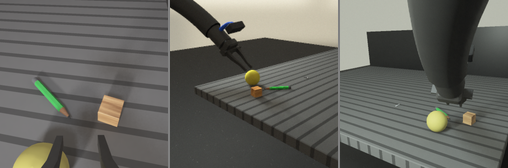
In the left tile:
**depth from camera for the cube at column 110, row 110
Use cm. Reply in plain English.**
The estimated depth of the cube at column 110, row 110 from the camera is 19.2 centimetres.

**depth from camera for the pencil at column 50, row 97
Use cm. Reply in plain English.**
The estimated depth of the pencil at column 50, row 97 from the camera is 23.0 centimetres.

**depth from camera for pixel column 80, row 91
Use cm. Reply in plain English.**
The estimated depth of pixel column 80, row 91 from the camera is 24.5 centimetres.

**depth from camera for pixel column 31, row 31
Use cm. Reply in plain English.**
The estimated depth of pixel column 31, row 31 from the camera is 35.1 centimetres.

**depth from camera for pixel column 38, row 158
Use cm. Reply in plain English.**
The estimated depth of pixel column 38, row 158 from the camera is 13.9 centimetres.

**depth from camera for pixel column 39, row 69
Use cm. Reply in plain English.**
The estimated depth of pixel column 39, row 69 from the camera is 27.9 centimetres.

